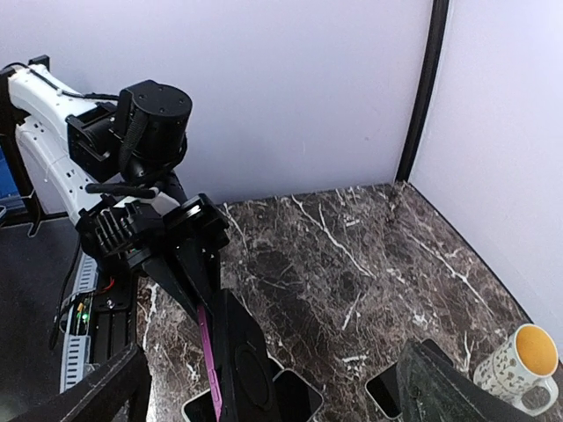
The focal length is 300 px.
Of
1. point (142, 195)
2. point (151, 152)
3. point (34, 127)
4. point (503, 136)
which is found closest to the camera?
point (142, 195)

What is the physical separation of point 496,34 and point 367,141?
0.436m

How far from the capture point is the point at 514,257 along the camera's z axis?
0.501 meters

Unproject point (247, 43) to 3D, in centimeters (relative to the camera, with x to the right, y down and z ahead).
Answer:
(-5.1, -33.7, 53.9)

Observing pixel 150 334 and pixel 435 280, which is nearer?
pixel 150 334

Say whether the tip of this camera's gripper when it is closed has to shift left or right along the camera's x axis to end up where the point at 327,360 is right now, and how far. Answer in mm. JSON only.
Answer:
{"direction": "right", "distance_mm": 79}

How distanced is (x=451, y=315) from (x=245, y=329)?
424 mm

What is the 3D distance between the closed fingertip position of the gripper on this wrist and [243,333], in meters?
0.133

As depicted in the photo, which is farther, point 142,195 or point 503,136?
point 503,136

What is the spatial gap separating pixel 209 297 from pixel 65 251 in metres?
0.485

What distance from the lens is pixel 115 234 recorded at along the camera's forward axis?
0.170 meters

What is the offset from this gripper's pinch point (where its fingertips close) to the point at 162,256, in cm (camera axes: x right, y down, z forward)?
(-9.3, -1.5, 14.5)

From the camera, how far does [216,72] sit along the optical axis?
560 mm

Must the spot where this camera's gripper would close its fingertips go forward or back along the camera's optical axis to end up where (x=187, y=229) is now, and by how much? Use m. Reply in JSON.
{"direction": "forward", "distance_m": 0.151}

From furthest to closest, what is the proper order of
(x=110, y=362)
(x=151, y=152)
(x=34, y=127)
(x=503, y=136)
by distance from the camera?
(x=503, y=136), (x=34, y=127), (x=151, y=152), (x=110, y=362)

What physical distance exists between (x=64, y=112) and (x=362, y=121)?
0.659m

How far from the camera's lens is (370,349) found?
0.414 meters

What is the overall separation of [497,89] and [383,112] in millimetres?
306

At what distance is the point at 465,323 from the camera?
43.9 cm

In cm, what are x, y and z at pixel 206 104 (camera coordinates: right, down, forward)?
(-14.0, -22.6, 59.4)

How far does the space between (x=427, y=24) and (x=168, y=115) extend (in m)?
0.717

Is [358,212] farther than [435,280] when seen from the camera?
Yes

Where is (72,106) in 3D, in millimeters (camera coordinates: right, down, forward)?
(-238, -125, 289)

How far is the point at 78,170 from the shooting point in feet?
1.317

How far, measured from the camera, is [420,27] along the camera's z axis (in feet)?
1.952

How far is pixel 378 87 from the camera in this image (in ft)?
2.218

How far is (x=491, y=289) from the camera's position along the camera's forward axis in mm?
497
